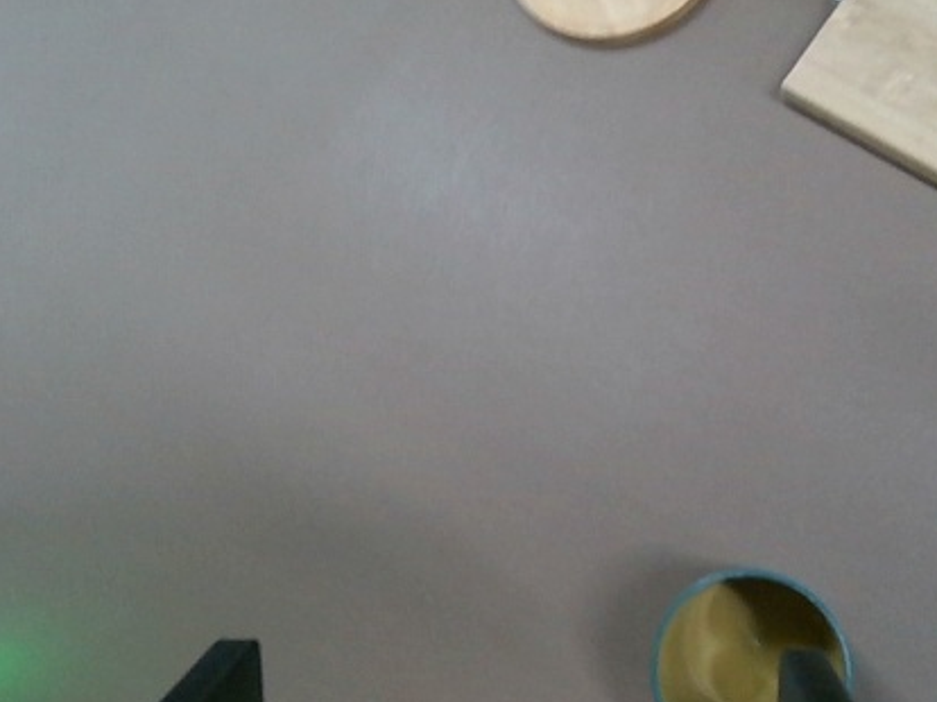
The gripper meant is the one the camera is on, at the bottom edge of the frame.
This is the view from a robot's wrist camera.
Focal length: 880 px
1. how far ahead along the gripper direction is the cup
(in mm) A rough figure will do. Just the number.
250
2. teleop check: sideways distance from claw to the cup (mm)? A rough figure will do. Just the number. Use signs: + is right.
89
